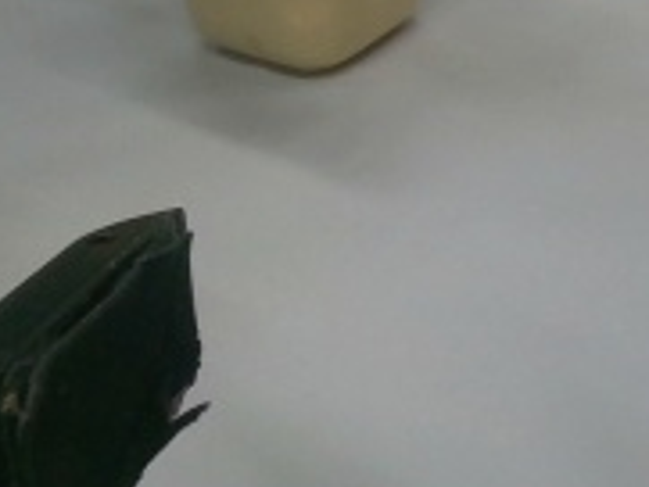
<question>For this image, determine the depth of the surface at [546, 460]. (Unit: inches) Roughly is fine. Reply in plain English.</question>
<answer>I'd estimate 7 in.</answer>
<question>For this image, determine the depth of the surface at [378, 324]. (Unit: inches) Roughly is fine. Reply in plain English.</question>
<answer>I'd estimate 8 in.</answer>
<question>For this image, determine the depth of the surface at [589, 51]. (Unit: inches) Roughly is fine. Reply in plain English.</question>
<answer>I'd estimate 13 in.</answer>
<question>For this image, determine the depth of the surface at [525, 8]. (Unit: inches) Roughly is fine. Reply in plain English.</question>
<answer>I'd estimate 14 in.</answer>
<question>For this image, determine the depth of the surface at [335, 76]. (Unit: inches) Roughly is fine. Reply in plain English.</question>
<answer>I'd estimate 13 in.</answer>
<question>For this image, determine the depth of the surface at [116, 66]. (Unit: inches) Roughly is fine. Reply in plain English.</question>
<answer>I'd estimate 14 in.</answer>
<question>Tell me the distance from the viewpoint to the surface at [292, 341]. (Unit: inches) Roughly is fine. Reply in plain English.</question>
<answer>Around 8 in.</answer>
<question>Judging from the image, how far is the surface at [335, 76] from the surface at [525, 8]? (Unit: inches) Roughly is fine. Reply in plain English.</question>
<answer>Around 4 in, point to point.</answer>
